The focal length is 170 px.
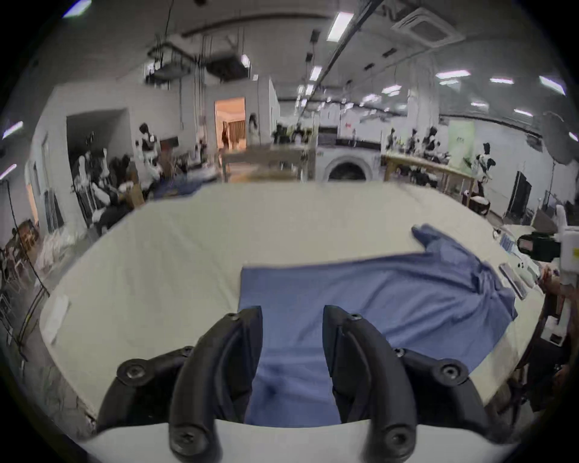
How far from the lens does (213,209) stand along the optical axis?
0.615 m

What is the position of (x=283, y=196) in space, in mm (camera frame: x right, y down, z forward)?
(-30, -157, 741)

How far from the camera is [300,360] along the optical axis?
0.193 meters

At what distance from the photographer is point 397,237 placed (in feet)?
1.464

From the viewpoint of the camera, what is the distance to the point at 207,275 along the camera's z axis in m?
0.327

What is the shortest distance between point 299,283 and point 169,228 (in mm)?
475

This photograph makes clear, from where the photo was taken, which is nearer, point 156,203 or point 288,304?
point 288,304

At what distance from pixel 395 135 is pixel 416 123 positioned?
1048 mm

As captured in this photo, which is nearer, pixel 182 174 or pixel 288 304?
pixel 288 304

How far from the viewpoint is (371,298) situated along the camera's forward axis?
273 mm

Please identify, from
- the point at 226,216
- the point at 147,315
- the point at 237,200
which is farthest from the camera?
the point at 237,200

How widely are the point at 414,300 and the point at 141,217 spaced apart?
97.1 centimetres

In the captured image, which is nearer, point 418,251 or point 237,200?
point 418,251

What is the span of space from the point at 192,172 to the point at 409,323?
4.067 m

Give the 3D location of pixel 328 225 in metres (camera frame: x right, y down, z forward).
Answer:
(0.118, -0.021, 0.511)

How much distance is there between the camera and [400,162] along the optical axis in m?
1.263

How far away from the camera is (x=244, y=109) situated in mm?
4967

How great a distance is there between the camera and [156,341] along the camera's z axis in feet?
0.607

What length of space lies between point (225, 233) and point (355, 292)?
0.370m

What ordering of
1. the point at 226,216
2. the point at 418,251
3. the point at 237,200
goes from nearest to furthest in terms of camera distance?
the point at 418,251, the point at 226,216, the point at 237,200

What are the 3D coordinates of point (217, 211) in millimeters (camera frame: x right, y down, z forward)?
(-269, -78, 605)

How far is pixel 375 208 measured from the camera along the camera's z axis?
628mm

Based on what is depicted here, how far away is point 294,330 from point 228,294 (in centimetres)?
13.6
